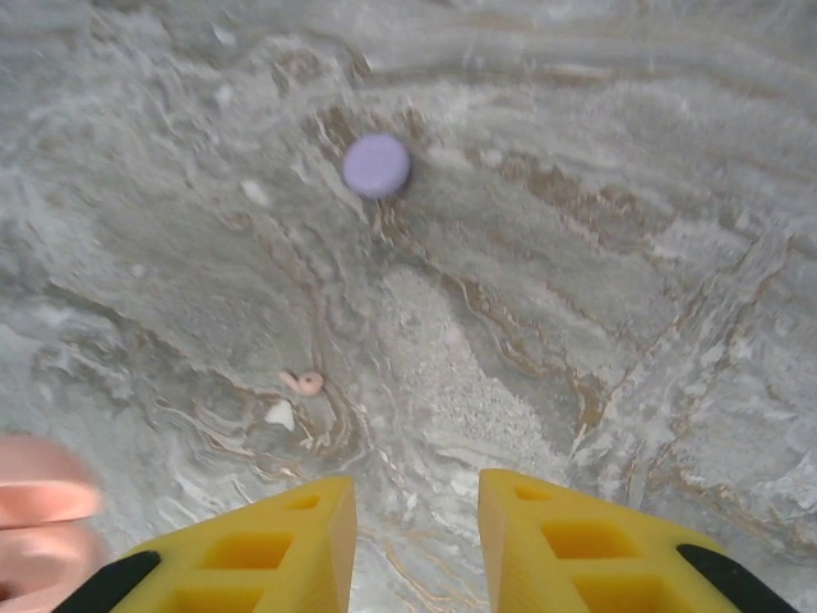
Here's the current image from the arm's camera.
For the purple disc, is its width over 8 cm? Return JSON. -> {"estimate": false}
Need depth of the small pink curl from the camera. (Unit: centimeters) Return JSON. -> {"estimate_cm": 32.9}
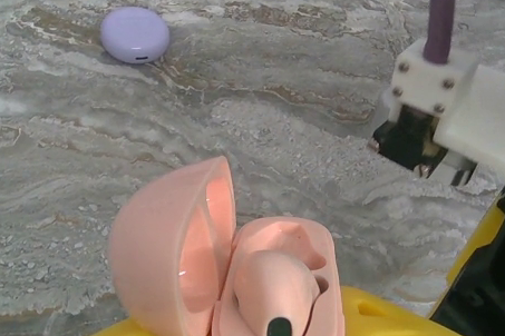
For the round purple disc, is its width over 2.3 cm? Return JSON. -> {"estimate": true}
Need depth of the round purple disc from the camera. (Unit: centimeters) Return JSON. -> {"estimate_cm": 31.4}
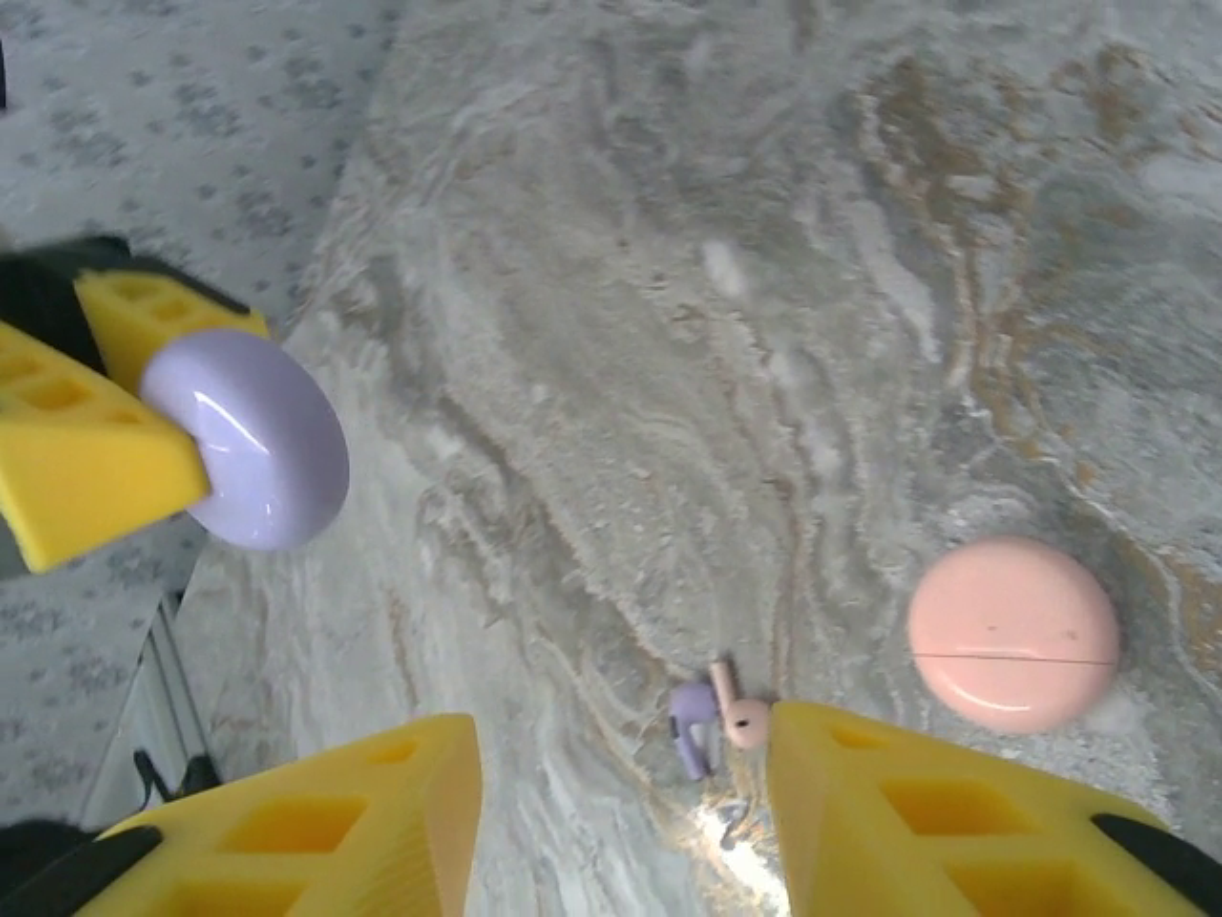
For the lilac case @ x=258, y=459, is its width over 7 cm? Return JSON. -> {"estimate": false}
Need depth of the lilac case @ x=258, y=459 from the camera. (Unit: centimeters) Return JSON. -> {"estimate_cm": 14.3}
